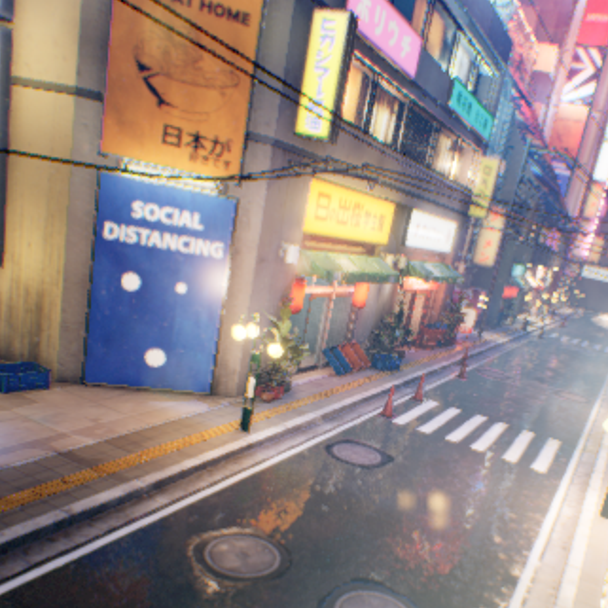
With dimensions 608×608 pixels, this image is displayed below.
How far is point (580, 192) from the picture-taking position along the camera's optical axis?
182ft

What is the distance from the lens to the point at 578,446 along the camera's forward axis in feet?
52.6

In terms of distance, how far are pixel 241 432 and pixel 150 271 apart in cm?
389

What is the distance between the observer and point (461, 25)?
21.4 m

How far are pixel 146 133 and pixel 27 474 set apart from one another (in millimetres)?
6937

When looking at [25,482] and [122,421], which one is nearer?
[25,482]

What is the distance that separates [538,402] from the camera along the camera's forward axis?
2041 cm

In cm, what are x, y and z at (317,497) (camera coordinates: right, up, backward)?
(26, -345, -1037)

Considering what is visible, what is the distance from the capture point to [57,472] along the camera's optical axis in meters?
9.46

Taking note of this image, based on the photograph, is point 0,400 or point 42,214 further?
point 42,214

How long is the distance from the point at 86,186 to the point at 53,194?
71cm

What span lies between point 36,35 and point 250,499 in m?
9.74

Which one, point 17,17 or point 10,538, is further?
point 17,17

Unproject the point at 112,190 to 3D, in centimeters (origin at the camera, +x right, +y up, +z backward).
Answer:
(-365, 209, -1299)

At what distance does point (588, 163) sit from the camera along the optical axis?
54982 millimetres

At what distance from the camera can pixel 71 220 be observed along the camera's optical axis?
13120mm

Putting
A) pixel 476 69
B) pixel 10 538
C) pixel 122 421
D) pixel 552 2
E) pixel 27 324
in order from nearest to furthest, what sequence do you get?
pixel 10 538, pixel 122 421, pixel 27 324, pixel 476 69, pixel 552 2

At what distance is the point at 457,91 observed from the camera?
72.7 ft

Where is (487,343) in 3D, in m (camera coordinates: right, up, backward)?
(9.51, -2.13, -30.22)

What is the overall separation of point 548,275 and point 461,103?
3261cm

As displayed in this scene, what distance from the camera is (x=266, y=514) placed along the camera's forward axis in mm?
9490

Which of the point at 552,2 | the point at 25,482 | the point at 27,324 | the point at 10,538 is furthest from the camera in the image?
the point at 552,2

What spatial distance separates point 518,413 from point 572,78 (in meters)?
46.2
